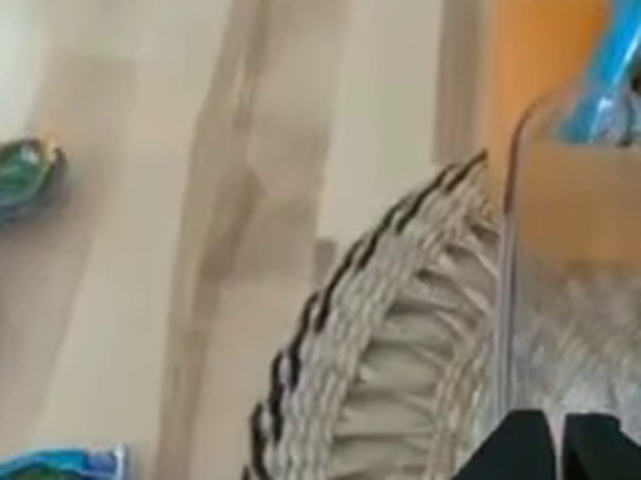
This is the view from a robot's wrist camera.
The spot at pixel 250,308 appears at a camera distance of 39 centimetres.
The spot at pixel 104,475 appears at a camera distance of 33 centimetres.
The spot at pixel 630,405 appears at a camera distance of 34 centimetres.
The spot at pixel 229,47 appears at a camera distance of 47 centimetres.
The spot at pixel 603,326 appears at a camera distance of 36 centimetres.
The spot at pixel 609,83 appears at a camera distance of 41 centimetres.
